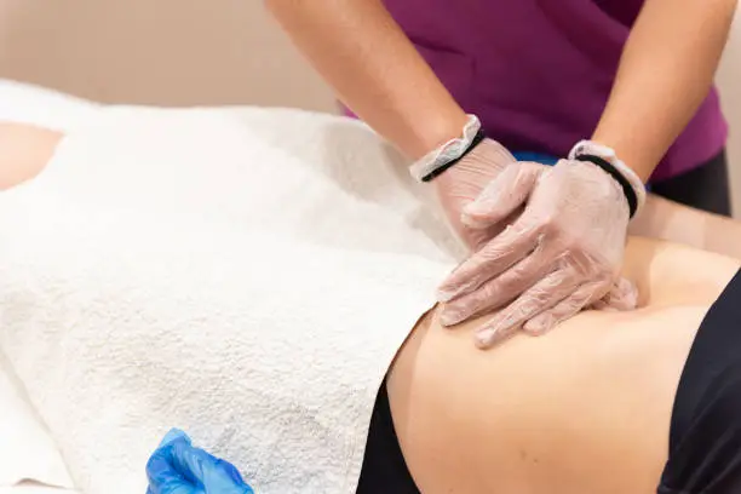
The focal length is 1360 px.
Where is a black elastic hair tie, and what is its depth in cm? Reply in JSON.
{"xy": [616, 177], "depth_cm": 111.0}
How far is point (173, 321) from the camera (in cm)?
108.0
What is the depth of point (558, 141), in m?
1.352
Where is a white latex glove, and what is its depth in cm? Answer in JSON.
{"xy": [543, 250], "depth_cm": 105.2}
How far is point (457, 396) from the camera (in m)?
0.996
